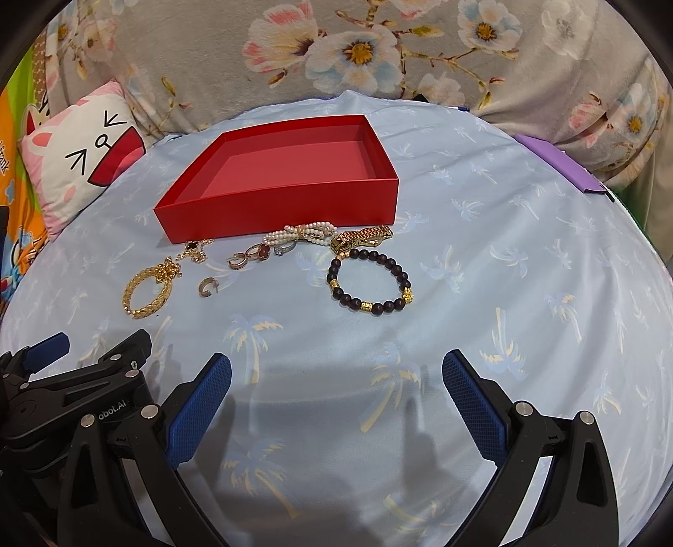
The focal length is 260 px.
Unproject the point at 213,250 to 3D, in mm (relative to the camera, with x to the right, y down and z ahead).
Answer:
(-122, -33, 234)

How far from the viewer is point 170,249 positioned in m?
0.241

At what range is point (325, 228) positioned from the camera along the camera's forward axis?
0.224m

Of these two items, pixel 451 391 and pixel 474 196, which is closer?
pixel 451 391

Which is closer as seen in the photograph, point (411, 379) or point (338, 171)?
point (411, 379)

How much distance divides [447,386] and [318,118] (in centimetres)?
41.4

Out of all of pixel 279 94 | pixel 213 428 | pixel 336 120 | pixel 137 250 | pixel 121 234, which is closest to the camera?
pixel 213 428

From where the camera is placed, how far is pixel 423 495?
0.100m

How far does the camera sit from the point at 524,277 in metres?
0.192

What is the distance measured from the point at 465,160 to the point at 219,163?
15.45 inches

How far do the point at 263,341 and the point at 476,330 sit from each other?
149mm

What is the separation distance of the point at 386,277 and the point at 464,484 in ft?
0.520

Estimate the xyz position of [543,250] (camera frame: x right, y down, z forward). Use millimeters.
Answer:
(220, -35, 215)

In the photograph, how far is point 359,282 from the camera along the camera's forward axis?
0.655 feet

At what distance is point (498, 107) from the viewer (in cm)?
44.4

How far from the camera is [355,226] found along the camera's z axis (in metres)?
0.243

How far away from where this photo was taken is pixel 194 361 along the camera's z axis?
0.159 meters

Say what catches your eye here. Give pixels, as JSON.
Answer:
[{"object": "dark beaded bracelet", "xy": [370, 279]}, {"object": "floral blanket", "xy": [358, 50]}, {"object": "gold hoop earring", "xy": [208, 287]}, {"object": "pearl bracelet", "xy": [301, 234]}, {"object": "cartoon pillow", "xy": [80, 168]}, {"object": "gold watch band", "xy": [361, 236]}]
